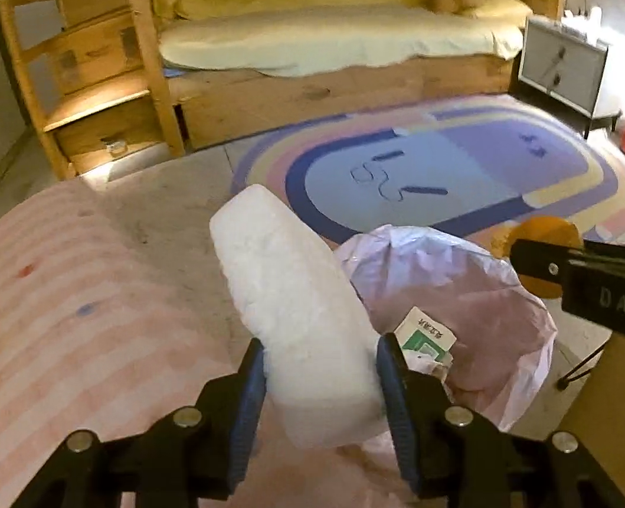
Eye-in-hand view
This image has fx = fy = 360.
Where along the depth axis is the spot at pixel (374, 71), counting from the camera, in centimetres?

About 120.8 cm

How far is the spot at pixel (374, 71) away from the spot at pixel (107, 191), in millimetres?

About 1040 mm

